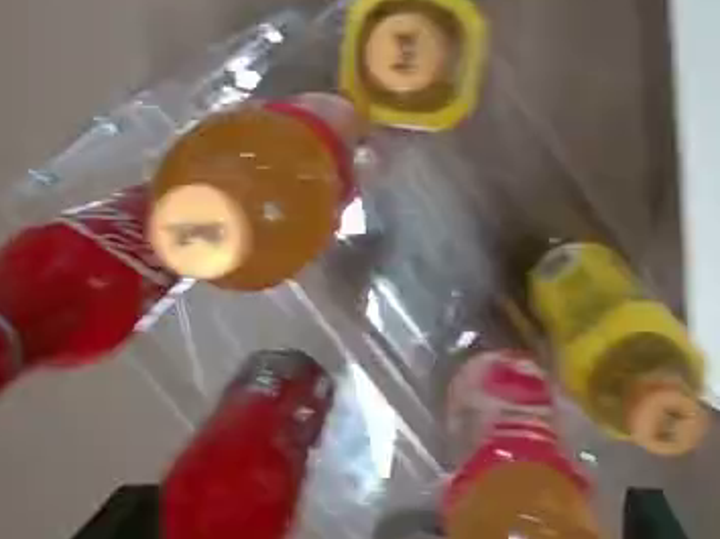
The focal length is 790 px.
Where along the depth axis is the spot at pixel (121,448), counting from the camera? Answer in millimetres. 591
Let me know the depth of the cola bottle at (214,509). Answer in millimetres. 273
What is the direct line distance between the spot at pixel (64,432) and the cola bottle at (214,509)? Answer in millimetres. 361
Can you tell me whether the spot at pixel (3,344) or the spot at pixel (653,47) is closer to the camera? spot at pixel (3,344)
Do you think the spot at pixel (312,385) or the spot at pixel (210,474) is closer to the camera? spot at pixel (210,474)
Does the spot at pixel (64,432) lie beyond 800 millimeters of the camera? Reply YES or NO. NO
